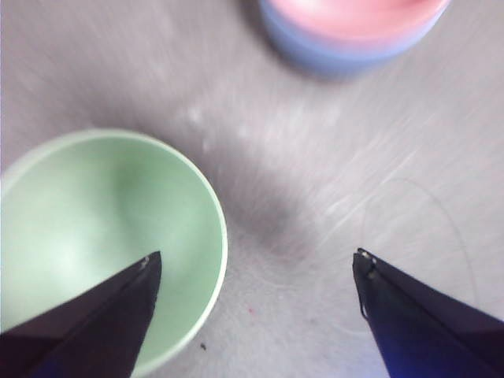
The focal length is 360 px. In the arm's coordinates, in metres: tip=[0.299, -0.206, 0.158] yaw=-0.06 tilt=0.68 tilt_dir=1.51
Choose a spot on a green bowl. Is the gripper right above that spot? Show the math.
Green bowl: pixel (95, 200)
Spot straight below the gripper: (258, 286)
Gap right in the image ≈ -0.123 m
Gap up in the image ≈ 0.063 m
Image right, in the arm's axes = (cos(yaw), sin(yaw)) = (cos(-0.06), sin(-0.06)) = (0.998, -0.060)
Image up, in the arm's axes = (-sin(yaw), cos(yaw)) = (0.060, 0.998)
Move = gap right * image right + gap up * image up = -0.123 * (0.998, -0.060) + 0.063 * (0.060, 0.998) = (-0.119, 0.070) m
Goal = tip + move = (0.299, -0.206) + (-0.119, 0.070) = (0.180, -0.136) m
Length of the move = sqrt((-0.119)^2 + 0.070^2) = 0.138 m
Lined up (within 0.02 m)? 0.138 >= 0.02, so no
